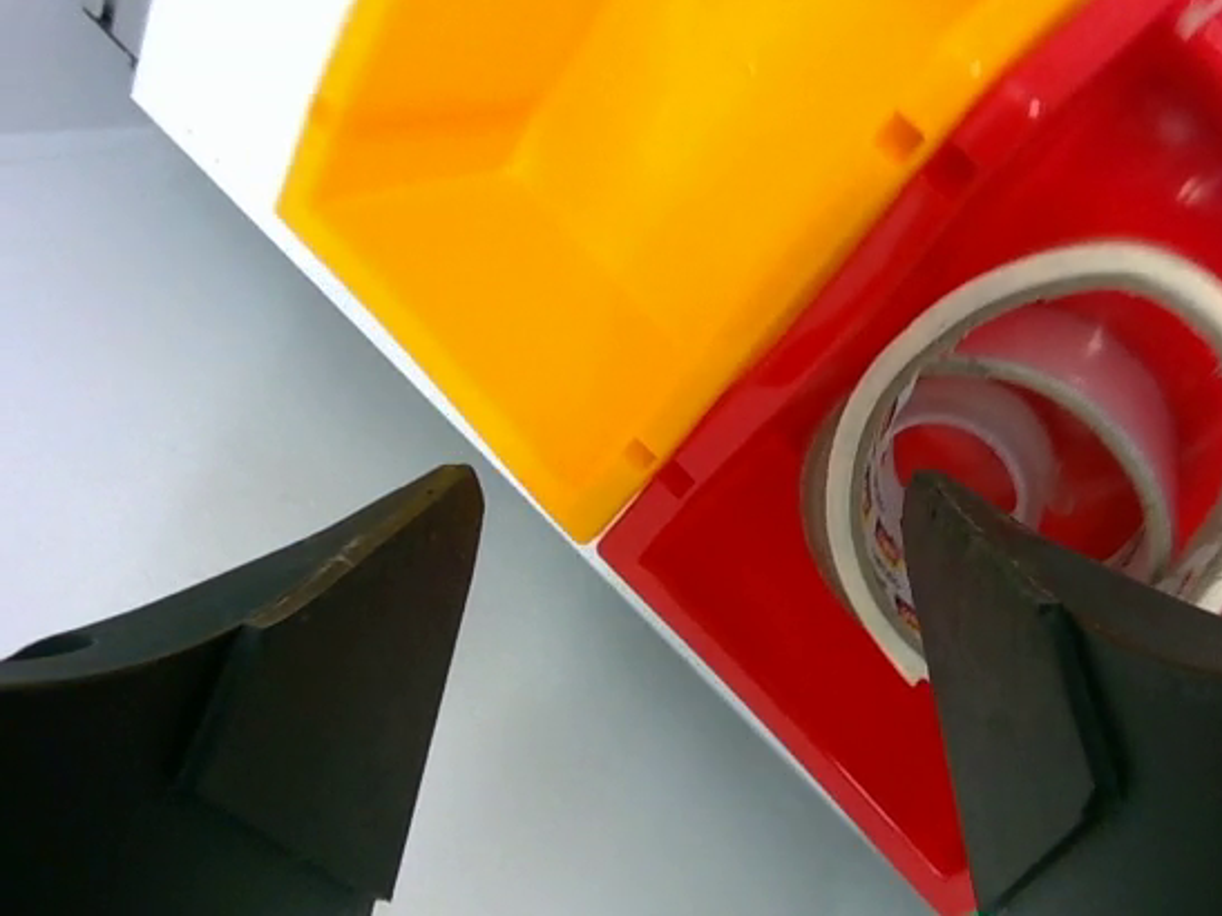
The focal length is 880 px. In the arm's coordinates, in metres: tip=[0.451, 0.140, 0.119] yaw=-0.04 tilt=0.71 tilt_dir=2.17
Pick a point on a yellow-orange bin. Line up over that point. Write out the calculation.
Yellow-orange bin: at (637, 79)
Spot straight below the gripper: (771, 420)
Offset right in the image ≈ -0.074 m
Offset up in the image ≈ 0.067 m
Image right, in the arm's axes = (cos(yaw), sin(yaw)) = (cos(-0.04), sin(-0.04)) = (0.999, -0.040)
Image up, in the arm's axes = (-sin(yaw), cos(yaw)) = (0.040, 0.999)
Move = offset right · image right + offset up · image up = -0.074 · (0.999, -0.040) + 0.067 · (0.040, 0.999) = (-0.071, 0.070) m
New position = tip + move = (0.451, 0.140) + (-0.071, 0.070) = (0.380, 0.210) m
Length of the move = √((-0.071)² + 0.070²) = 0.100 m
Lined up before the move (within 0.02 m)? 0.100 ≥ 0.02, so no
